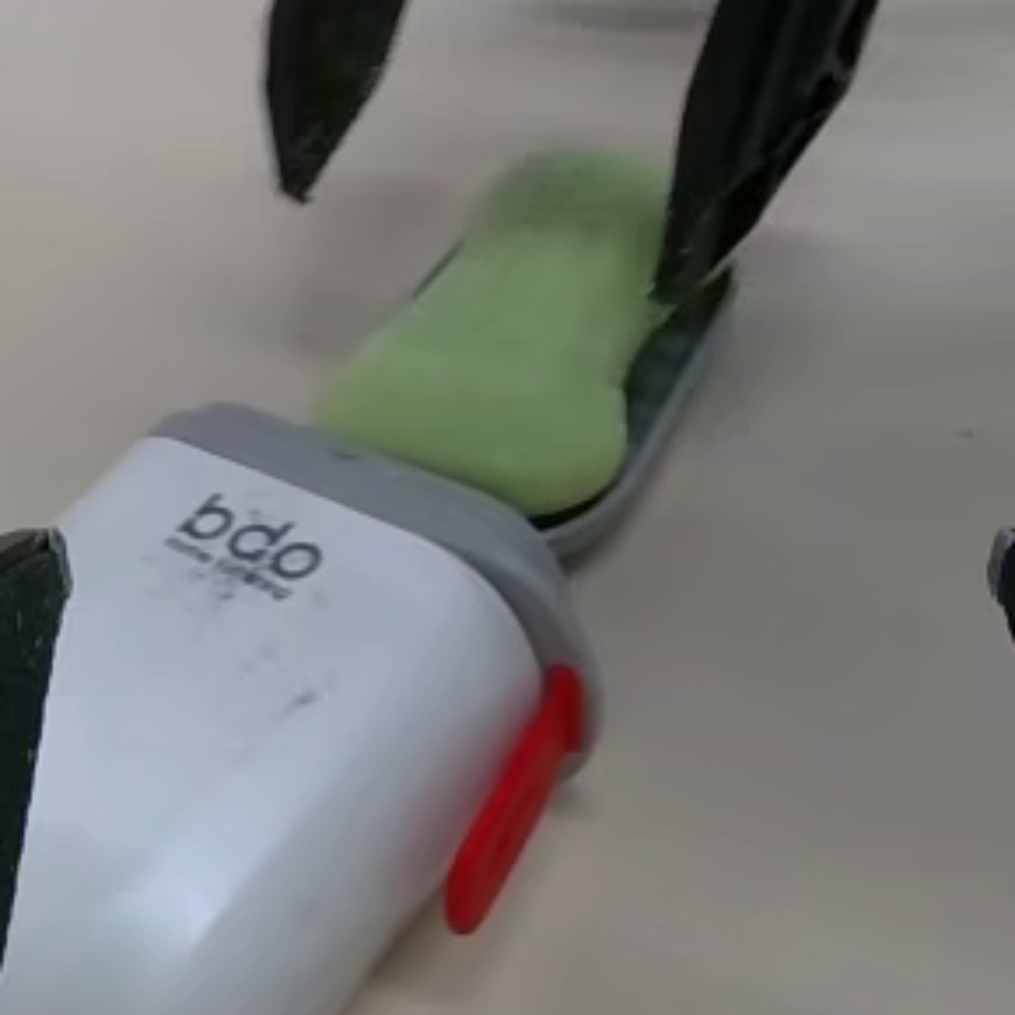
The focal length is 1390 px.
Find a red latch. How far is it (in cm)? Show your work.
Pixel: (509, 813)
Opposite edges: (456, 928), (576, 679)
Apparent size = sqrt((576 - 456)^2 + (928 - 679)^2) = 276 px
Actual size ≈ 3.1 cm
Depth = focal length * actual size / apparent size = 1390 * 3.1 / 276 = 15.6 cm
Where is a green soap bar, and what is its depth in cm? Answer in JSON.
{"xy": [495, 376], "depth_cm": 19.4}
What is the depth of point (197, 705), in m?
0.14
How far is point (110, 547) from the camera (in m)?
0.16
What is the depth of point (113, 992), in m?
0.12
